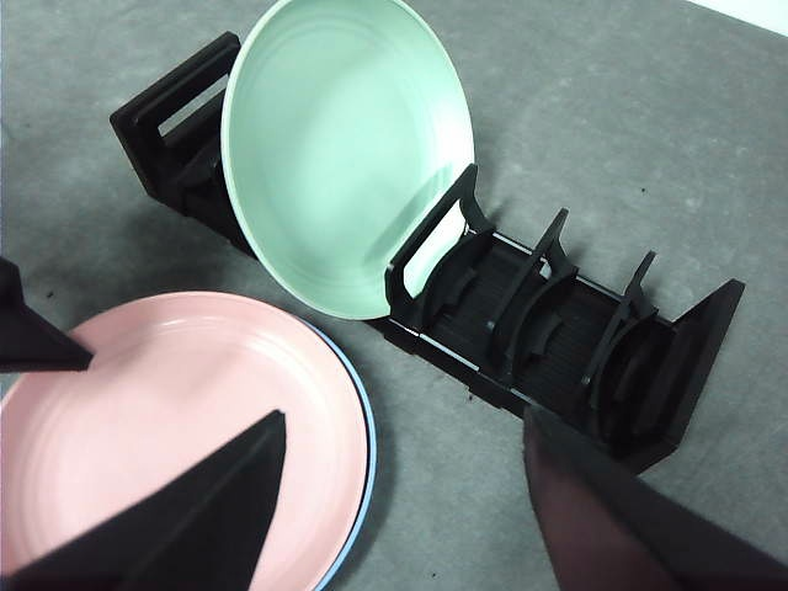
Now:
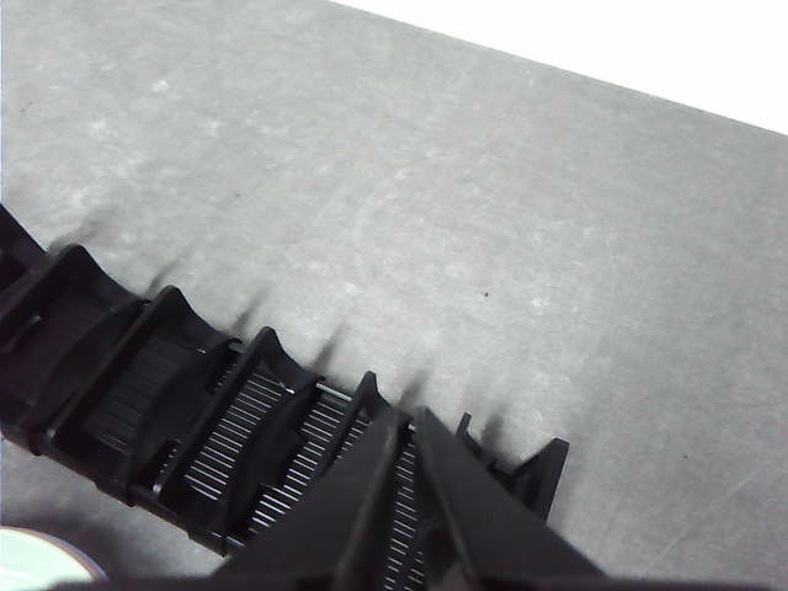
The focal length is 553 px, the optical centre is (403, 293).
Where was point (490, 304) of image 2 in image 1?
[647, 198]
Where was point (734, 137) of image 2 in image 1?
out of view
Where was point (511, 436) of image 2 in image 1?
[663, 305]
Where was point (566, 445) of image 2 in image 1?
[742, 287]
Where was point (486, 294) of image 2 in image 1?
[643, 190]
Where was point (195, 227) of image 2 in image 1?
hidden
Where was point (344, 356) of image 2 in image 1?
[511, 222]
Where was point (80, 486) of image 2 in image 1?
hidden
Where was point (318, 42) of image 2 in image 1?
out of view
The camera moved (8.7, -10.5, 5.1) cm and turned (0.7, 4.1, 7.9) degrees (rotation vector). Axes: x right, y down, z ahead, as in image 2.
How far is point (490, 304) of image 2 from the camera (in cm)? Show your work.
Same point in image 1: (647, 198)
Lens distortion: small
Corrected for the turn = (647, 198) rotated by (-0.7, -4.1, -7.9) degrees = (586, 178)
Shift in y = 178 - 304 = -126 px
Pixels from centre = 178 - 293 = -115 px
Depth = (focal length * move down - pixels from centre * move ahead) / shift = (553 * (-10.5) - (-115) * 5.1) / (-126) = (-5806.5 - (-586.5)) / (-126) = -5220 / (-126) = 41.4 cm
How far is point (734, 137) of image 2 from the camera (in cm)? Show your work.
Same point in image 1: out of view, so can't triangulate
Estimated depth ~ 51.7 cm
